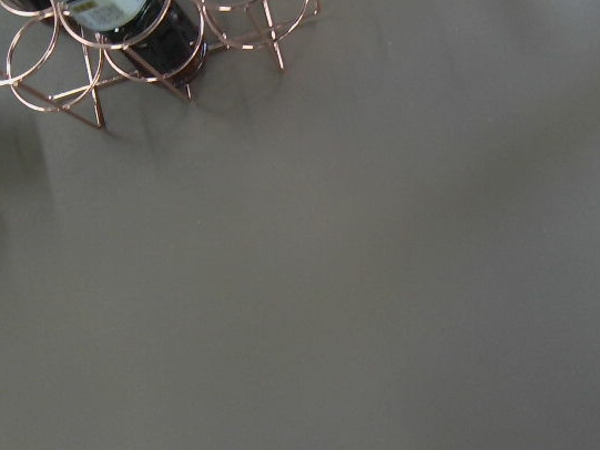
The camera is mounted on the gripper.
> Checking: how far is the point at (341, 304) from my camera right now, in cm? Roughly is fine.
Close to 43 cm.
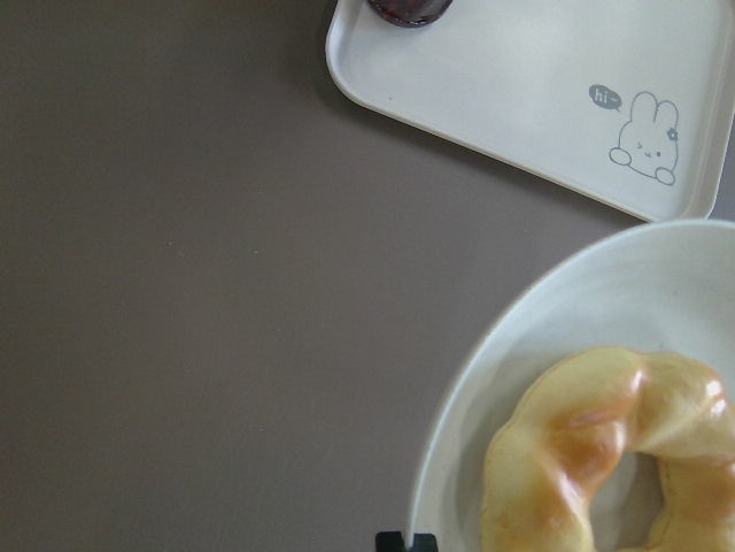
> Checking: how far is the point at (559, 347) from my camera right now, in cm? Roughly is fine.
Close to 17 cm.
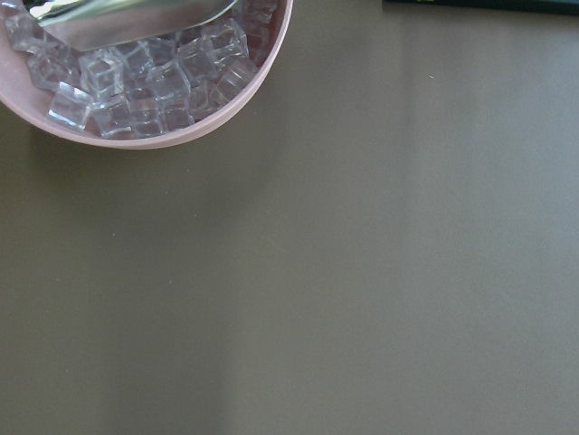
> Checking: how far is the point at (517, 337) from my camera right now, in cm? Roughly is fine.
Close to 33 cm.
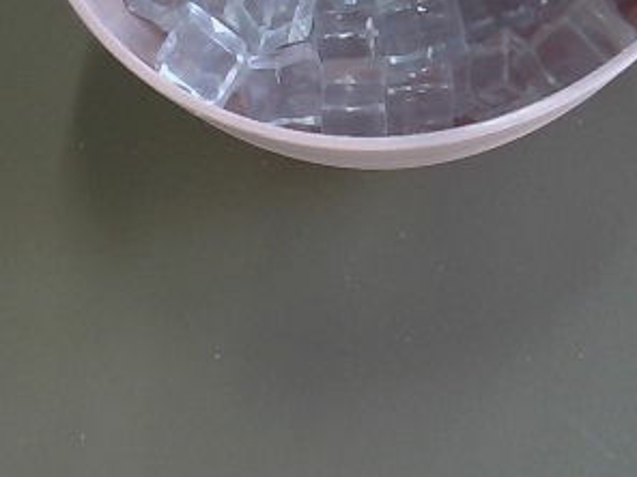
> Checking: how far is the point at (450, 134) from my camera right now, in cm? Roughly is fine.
Close to 25 cm.
